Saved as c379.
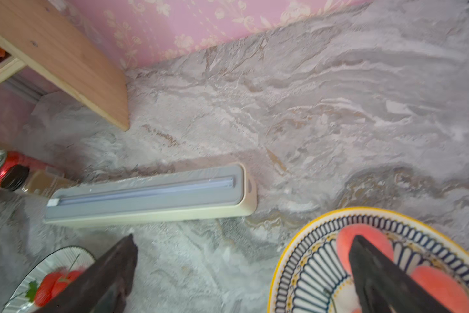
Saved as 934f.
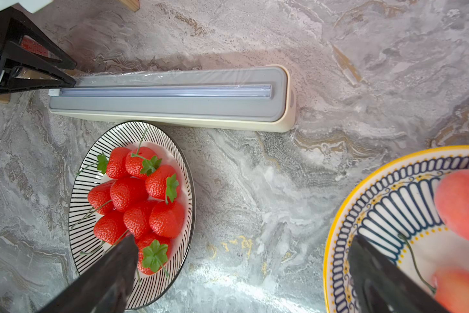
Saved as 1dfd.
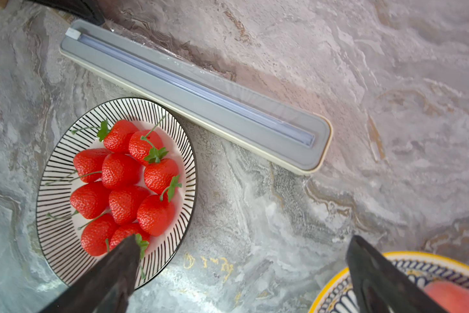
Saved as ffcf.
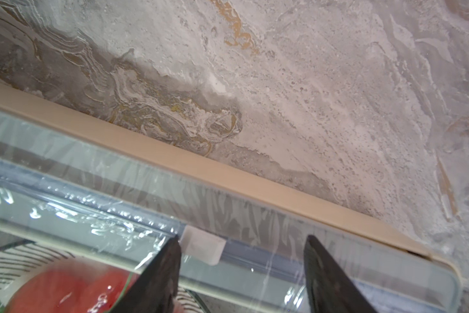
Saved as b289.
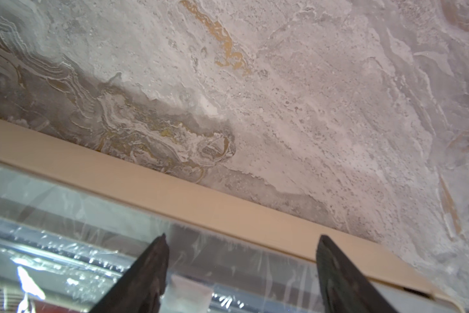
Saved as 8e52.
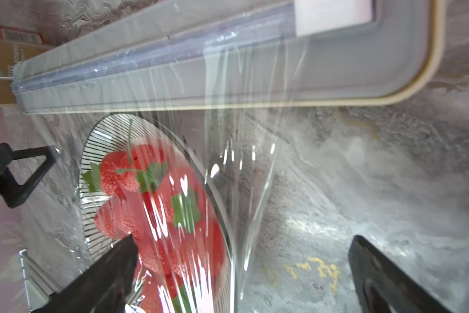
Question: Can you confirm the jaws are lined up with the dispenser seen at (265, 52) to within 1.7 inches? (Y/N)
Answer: N

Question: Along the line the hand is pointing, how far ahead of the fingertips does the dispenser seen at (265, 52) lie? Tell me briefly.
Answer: About 0.8 inches.

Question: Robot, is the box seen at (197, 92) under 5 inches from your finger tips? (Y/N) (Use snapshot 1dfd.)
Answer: N

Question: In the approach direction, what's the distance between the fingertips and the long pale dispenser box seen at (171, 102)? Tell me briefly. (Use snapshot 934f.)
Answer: 6.3 inches more.

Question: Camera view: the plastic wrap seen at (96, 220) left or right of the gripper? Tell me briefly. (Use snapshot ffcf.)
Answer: My answer: left.

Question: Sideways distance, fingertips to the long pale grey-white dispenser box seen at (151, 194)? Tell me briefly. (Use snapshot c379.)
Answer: Roughly 5.0 inches left.

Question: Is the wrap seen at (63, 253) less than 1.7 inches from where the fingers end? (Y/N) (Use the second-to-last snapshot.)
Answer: N

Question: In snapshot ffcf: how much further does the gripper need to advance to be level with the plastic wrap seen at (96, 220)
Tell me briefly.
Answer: Roughly 0.3 inches.

